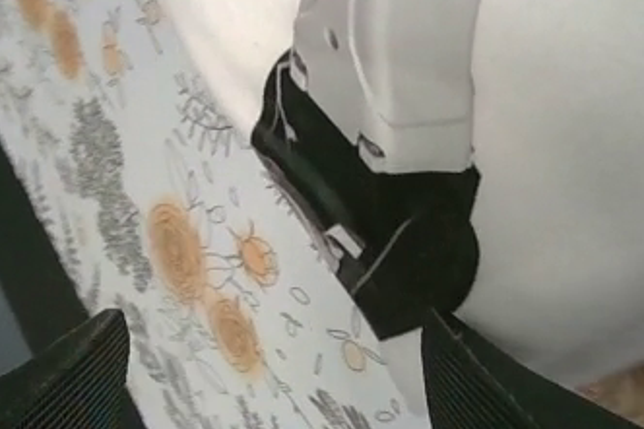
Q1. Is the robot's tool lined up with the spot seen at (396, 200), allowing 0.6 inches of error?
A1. no

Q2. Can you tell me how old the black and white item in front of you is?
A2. I can't tell its age from the photo.

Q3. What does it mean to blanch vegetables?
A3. Boil them briefly, then cool them in ice water.

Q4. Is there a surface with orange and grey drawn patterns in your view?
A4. Yes, there is.

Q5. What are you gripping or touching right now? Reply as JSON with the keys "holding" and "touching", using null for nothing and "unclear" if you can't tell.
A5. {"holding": null, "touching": "unclear"}

